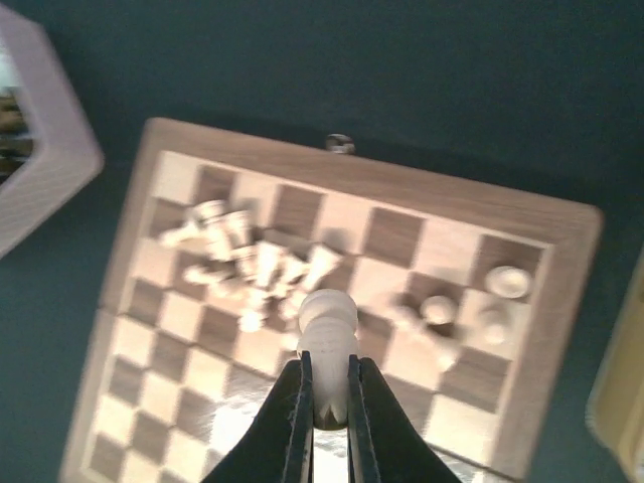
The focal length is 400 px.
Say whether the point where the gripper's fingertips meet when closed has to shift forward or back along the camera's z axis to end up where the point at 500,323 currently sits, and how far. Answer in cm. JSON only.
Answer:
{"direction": "forward", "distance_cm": 10.8}

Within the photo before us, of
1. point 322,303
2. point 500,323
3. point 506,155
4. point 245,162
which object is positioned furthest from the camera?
point 245,162

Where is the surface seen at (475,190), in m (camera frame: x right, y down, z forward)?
(0.085, -0.028, 0.211)

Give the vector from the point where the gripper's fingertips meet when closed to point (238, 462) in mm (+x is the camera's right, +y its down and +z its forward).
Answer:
(-13, -4, -43)

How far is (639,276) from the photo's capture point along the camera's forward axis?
7.99 inches

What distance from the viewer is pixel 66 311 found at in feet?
1.087

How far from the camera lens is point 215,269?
259 mm

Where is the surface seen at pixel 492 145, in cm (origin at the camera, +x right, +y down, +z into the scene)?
(10.4, -5.8, 23.2)

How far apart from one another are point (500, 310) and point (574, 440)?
85mm

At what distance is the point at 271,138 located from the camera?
278 millimetres

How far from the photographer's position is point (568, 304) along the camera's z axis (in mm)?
195

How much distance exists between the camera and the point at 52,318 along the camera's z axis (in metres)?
0.336

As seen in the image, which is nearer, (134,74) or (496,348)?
(496,348)

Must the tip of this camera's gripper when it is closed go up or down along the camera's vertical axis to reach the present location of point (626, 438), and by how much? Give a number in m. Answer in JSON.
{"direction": "down", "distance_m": 0.051}

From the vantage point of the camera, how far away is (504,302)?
0.669 feet

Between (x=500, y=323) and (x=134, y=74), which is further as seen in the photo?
(x=134, y=74)

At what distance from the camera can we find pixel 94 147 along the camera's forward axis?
0.327m

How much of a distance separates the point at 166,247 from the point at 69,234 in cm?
12.5

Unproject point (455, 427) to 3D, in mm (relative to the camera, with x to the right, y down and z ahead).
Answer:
(73, 98, 208)

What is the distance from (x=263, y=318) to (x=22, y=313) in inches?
10.16

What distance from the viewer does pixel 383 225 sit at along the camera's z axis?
0.226 meters

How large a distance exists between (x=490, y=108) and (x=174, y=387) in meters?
0.270

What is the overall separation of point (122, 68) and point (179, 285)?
19.6 centimetres

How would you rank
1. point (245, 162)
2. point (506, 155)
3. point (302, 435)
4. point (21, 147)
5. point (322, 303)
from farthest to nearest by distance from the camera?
point (21, 147) > point (245, 162) > point (506, 155) > point (322, 303) > point (302, 435)

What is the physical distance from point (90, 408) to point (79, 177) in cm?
18.2

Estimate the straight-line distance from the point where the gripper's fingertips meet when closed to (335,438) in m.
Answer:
0.155

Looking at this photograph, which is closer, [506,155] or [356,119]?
[506,155]
